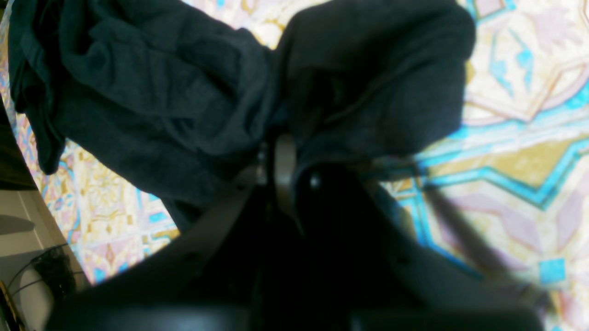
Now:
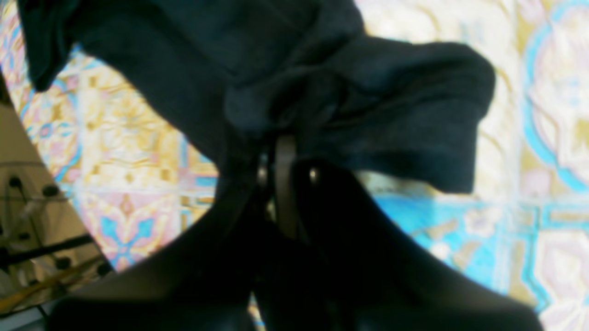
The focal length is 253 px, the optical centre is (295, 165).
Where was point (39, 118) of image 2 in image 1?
[54, 195]
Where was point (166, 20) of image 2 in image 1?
[103, 93]
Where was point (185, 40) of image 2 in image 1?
[115, 104]
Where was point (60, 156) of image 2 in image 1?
[68, 223]
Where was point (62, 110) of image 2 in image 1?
[66, 184]
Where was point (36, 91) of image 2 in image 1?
[46, 173]
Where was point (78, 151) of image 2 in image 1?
[78, 215]
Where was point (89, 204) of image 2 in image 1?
[86, 259]
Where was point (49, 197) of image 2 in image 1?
hidden
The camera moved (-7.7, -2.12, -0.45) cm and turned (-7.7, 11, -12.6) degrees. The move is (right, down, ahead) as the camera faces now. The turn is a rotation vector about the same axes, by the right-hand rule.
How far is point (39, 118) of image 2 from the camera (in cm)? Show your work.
In image 1: (54, 195)
Lens distortion: small
Without the rotation = (54, 195) rotated by (7.7, -11, 12.6) degrees = (-61, 91)
Shift in x = -61 − 39 = -100 px
Pixels from centre = -61 − 295 = -356 px
Depth = (focal length × move right − pixels from centre × move ahead) / shift = (253 × (-7.7) − (-356) × (-0.45)) / (-100) = (-1948.1 − 160.2) / (-100) = -2108.3 / (-100) = 21.1 cm
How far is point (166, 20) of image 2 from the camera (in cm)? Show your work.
In image 1: (103, 93)
Lens distortion: small
Without the rotation = (103, 93) rotated by (7.7, -11, 12.6) degrees = (26, -22)
Shift in x = 26 − 166 = -140 px
Pixels from centre = 26 − 295 = -269 px
Depth = (focal length × move right − pixels from centre × move ahead) / shift = (253 × (-7.7) − (-269) × (-0.45)) / (-140) = (-1948.1 − 121.05) / (-140) = -2069.15 / (-140) = 14.8 cm
